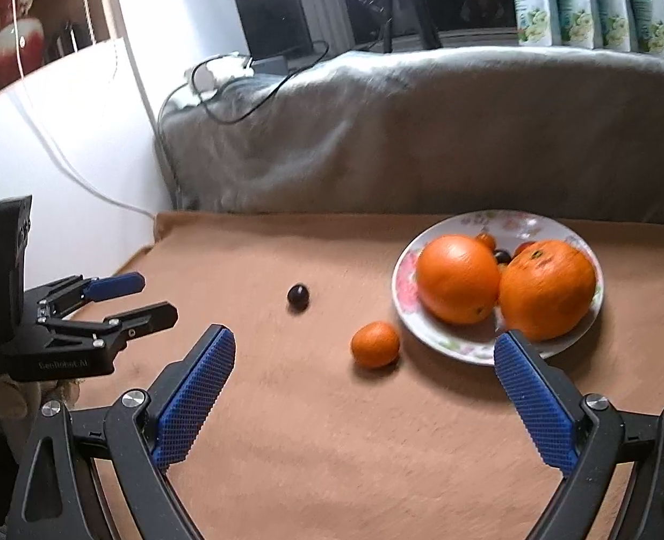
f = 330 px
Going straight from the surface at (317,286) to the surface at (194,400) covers 26.3 centimetres.
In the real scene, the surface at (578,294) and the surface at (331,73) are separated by 31.2 centimetres, point to point.
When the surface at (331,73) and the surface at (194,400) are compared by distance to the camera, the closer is the surface at (194,400).
